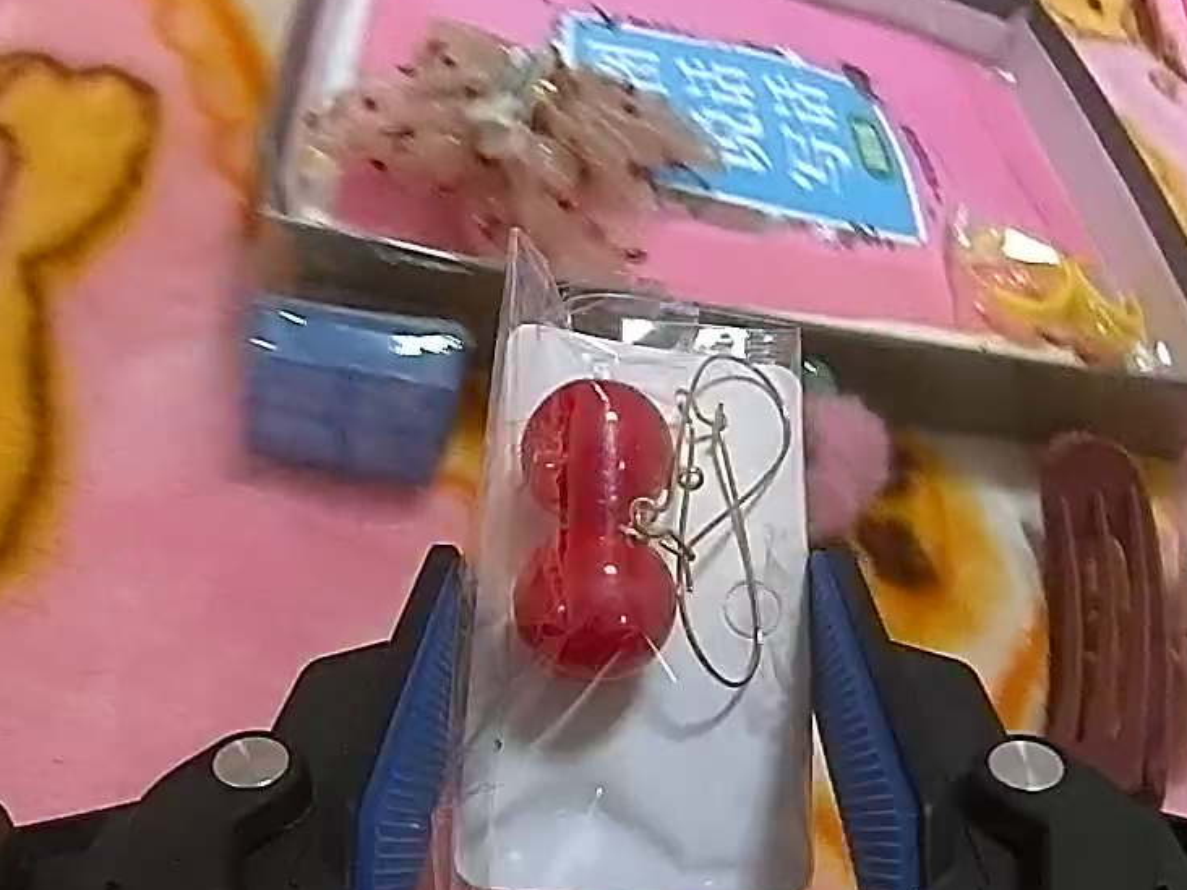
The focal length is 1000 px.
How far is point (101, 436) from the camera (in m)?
0.187
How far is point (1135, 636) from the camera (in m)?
0.219
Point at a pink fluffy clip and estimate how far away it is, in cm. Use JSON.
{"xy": [852, 453], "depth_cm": 21.8}
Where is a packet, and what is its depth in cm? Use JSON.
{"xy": [1058, 294], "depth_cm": 31.2}
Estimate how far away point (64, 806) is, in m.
0.136
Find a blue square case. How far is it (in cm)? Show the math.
Location: (351, 396)
Edge pixels: (243, 379), (458, 412)
Size in pixels = √((458 − 243)² + (412 − 379)²) = 218 px
Physical size ≈ 4.4 cm
Depth = focal length × physical size / size in pixels = 1000 × 4.4 / 218 = 20.2 cm
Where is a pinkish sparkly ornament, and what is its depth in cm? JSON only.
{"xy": [471, 114], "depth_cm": 24.4}
